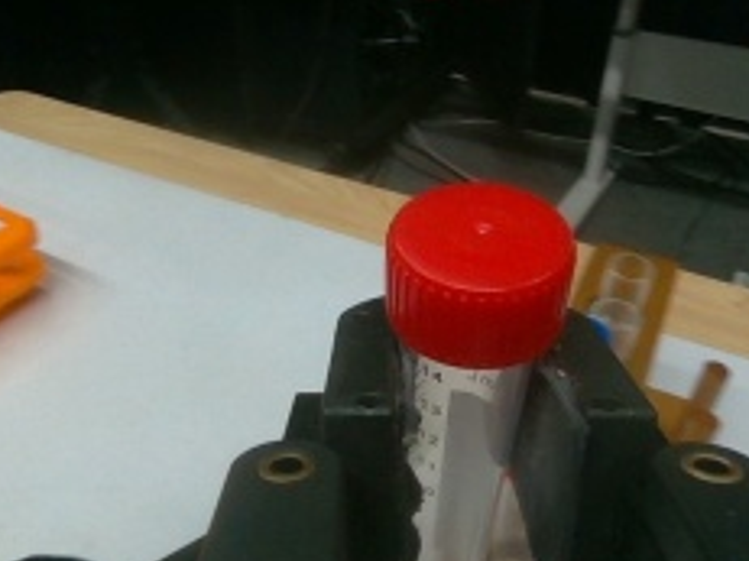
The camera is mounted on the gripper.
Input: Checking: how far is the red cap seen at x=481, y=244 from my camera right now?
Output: 8.1 cm
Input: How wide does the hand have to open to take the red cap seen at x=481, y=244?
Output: 2.0 cm
